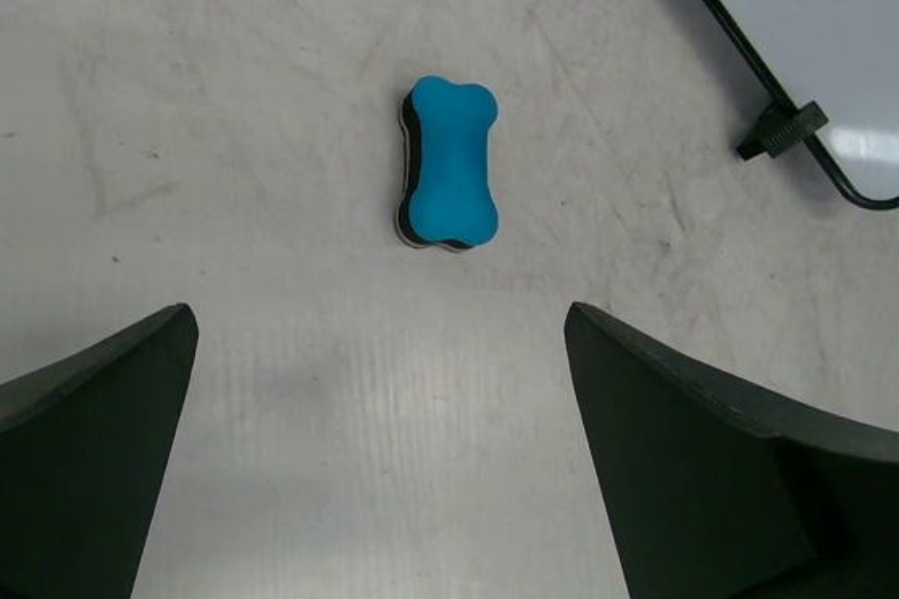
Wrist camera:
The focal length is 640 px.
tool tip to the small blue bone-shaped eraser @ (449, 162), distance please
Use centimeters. 12.6
